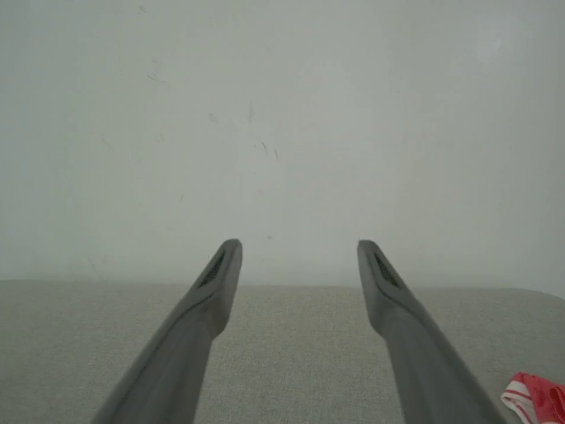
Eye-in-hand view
Of the surface at (36, 255) and the surface at (485, 280), the one farther from the camera is the surface at (36, 255).
Looking at the surface at (332, 235) and the surface at (203, 297), the camera sits closer to the surface at (203, 297).
A string stretched from the surface at (80, 175) to the surface at (413, 198) would measure 602 millimeters.
The camera's distance to the surface at (413, 198) comes out to 476 millimeters.
